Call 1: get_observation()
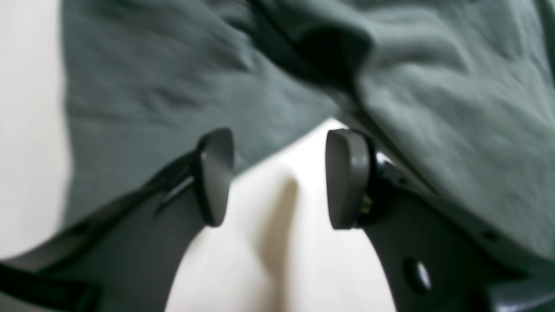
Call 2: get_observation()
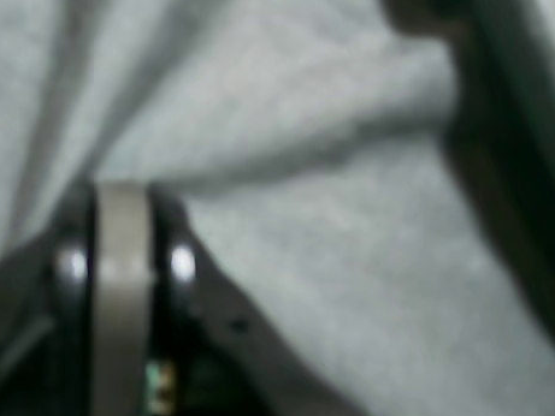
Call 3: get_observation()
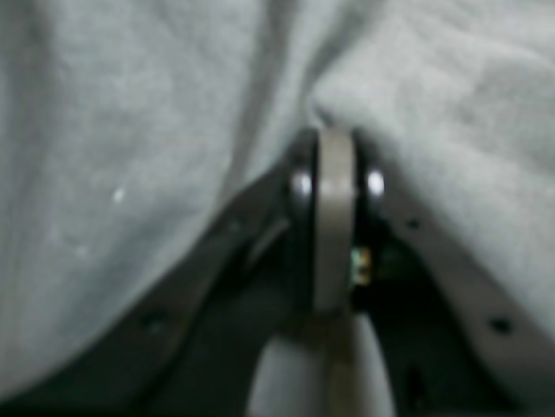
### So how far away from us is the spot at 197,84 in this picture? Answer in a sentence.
Its depth is about 0.134 meters.

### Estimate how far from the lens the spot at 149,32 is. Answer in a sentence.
That's 0.136 meters.

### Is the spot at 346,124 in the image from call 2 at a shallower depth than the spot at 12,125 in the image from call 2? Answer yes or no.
no

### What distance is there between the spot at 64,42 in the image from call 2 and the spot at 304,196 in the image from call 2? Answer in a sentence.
That's roughly 0.059 meters.

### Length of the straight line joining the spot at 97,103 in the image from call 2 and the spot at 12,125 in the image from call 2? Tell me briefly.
Estimated: 0.017 meters.

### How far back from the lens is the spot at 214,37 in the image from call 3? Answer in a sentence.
It's roughly 0.134 meters from the lens.

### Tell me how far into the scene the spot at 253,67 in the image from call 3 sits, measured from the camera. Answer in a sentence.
It's 0.133 meters away.

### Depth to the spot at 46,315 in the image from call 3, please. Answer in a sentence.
It's 0.131 meters away.

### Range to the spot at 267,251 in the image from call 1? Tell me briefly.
0.139 meters from the camera.

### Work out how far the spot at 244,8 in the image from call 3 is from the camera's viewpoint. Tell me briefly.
0.134 meters or so.

